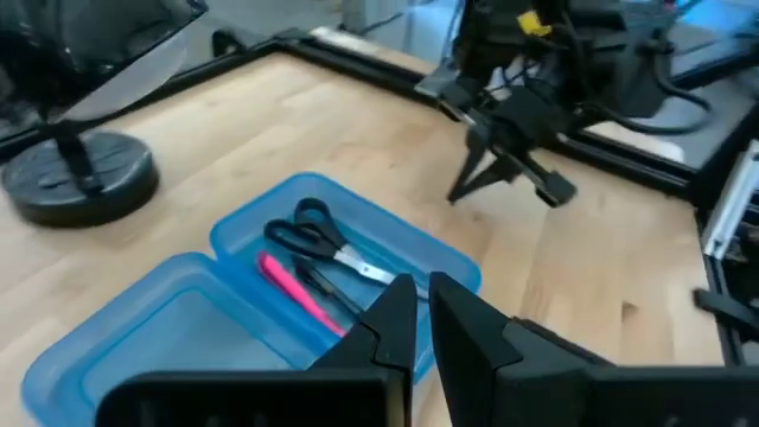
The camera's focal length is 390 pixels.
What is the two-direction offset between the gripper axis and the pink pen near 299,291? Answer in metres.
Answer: 0.084 m to the left, then 0.119 m down.
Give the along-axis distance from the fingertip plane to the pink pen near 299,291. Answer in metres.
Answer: Approximately 0.198 m.
